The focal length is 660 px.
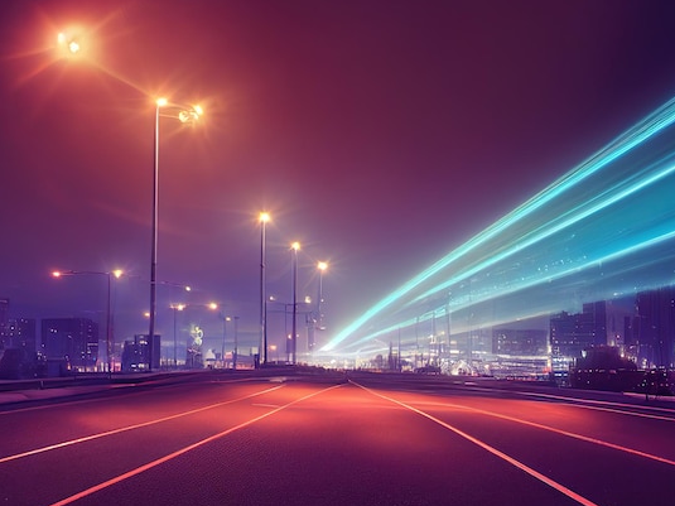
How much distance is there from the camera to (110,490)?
712cm

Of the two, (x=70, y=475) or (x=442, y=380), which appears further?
(x=442, y=380)

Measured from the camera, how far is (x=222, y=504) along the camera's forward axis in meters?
6.71

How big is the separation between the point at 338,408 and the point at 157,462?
990 cm

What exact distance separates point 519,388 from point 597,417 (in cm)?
1691

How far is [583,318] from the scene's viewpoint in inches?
2865

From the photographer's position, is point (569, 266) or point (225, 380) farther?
point (569, 266)

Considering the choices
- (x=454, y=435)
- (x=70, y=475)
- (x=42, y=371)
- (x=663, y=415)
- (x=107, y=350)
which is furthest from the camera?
(x=107, y=350)

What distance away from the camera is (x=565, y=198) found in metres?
44.7

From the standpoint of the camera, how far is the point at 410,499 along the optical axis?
23.0ft

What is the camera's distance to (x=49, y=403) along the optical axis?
18712 mm

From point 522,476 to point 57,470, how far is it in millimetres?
5823

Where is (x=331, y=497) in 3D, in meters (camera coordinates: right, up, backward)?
(-0.07, -2.62, -7.05)

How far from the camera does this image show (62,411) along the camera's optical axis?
15.7 metres

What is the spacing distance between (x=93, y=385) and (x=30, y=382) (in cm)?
313

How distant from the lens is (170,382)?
109 ft

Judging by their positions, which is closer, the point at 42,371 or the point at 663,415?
the point at 663,415

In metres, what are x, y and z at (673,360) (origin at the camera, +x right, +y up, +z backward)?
(32.16, -10.28, -63.51)

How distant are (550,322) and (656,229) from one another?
28371 mm

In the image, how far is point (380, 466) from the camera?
29.4 ft

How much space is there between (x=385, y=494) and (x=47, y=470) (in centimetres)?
426

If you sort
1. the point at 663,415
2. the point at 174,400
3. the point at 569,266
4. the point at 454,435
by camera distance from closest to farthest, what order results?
the point at 454,435
the point at 663,415
the point at 174,400
the point at 569,266

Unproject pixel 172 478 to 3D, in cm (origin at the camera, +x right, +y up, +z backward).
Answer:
(-196, -268, -783)
